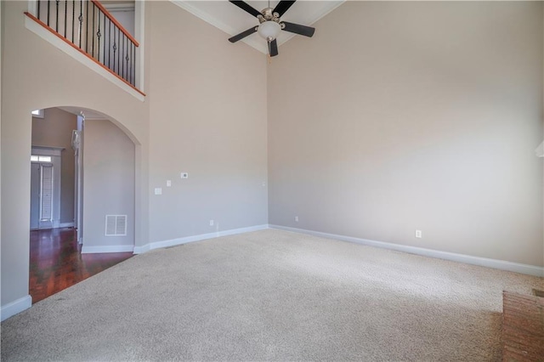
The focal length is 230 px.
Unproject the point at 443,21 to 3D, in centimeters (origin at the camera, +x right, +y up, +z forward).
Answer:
(268, 249, 358)

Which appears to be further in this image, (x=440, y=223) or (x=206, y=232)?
(x=206, y=232)

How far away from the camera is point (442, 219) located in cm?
363

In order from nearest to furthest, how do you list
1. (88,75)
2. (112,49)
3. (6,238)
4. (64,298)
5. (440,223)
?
(6,238) → (64,298) → (88,75) → (440,223) → (112,49)

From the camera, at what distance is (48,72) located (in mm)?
2441

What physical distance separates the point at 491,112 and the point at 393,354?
11.6 feet

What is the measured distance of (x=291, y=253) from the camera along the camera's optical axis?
3.97 metres

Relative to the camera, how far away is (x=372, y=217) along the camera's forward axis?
4387mm

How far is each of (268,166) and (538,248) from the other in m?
5.03

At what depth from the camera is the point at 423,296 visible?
2.42 m

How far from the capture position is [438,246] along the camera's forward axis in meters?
3.69

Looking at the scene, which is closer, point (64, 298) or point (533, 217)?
point (64, 298)

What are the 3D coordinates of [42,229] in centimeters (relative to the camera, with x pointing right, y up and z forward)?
(-687, -147, 686)

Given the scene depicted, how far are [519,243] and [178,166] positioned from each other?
5.57 m

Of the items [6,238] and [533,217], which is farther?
[533,217]

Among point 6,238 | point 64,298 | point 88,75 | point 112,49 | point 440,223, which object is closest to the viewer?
point 6,238

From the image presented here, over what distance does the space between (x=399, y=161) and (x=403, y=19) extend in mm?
2447

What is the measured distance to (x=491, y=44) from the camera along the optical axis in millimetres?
3229

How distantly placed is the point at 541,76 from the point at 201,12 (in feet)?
19.0

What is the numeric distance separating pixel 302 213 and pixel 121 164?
395 cm

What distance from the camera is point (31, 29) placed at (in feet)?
7.38

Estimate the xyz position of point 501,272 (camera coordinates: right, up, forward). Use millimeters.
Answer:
(3090, -1233, 3088)

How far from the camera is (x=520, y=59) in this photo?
10.0ft
